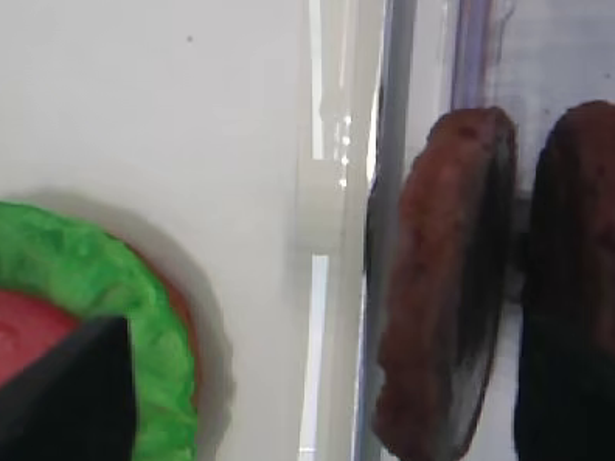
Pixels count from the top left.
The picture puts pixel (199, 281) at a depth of 0.251m.
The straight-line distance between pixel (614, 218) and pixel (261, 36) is 0.131m.
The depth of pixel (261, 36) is 0.236m.
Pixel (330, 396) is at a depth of 0.250m.
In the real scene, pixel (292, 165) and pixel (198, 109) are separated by 0.035m, point to point.
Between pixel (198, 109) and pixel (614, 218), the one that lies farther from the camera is pixel (198, 109).
